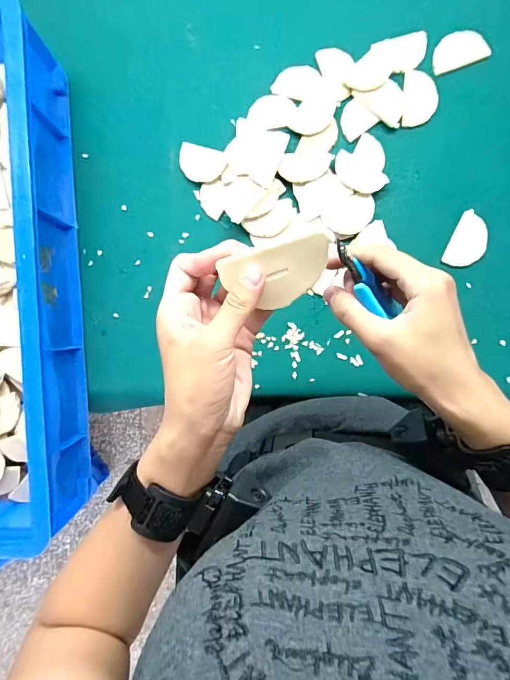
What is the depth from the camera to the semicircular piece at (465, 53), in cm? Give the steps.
Edge pixels: (432, 70), (491, 49)
Physical size across the line of sight ≈ 8.0 cm
Size in pixels = sqrt((491 - 432)^2 + (70 - 49)^2) = 63 px
Focal length ≈ 380 px
Depth = focal length * physical size / size in pixels = 380 * 8.0 / 63 = 48.3 cm
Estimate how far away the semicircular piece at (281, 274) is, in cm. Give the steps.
Edge pixels: (218, 277), (331, 240)
Physical size across the line of sight ≈ 7.5 cm
Size in pixels = sqrt((331 - 218)^2 + (277 - 240)^2) = 119 px
Depth = focal length * physical size / size in pixels = 380 * 7.5 / 119 = 23.9 cm
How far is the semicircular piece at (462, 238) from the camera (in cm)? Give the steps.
Edge pixels: (473, 209), (446, 265)
Physical size across the line of sight ≈ 8.0 cm
Size in pixels = sqrt((473 - 446)^2 + (265 - 209)^2) = 62 px
Depth = focal length * physical size / size in pixels = 380 * 8.0 / 62 = 49.0 cm
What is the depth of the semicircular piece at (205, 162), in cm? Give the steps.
Edge pixels: (179, 162), (227, 163)
Physical size across the line of sight ≈ 6.3 cm
Size in pixels = sqrt((227 - 179)^2 + (163 - 162)^2) = 48 px
Depth = focal length * physical size / size in pixels = 380 * 6.3 / 48 = 49.9 cm
